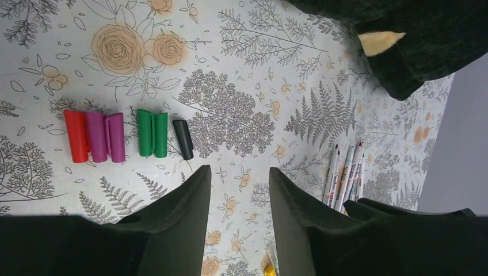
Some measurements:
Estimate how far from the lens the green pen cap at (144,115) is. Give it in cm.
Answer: 21
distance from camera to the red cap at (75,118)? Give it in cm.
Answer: 18
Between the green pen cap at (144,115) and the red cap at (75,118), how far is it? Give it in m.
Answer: 0.05
